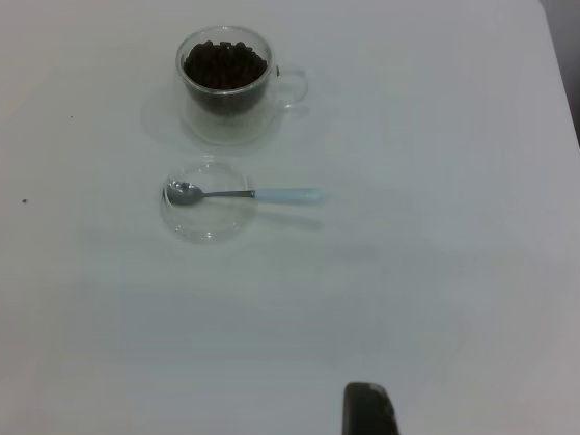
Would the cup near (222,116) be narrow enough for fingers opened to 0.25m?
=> Yes
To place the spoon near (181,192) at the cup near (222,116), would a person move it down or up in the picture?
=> up
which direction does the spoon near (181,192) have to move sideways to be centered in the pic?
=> right
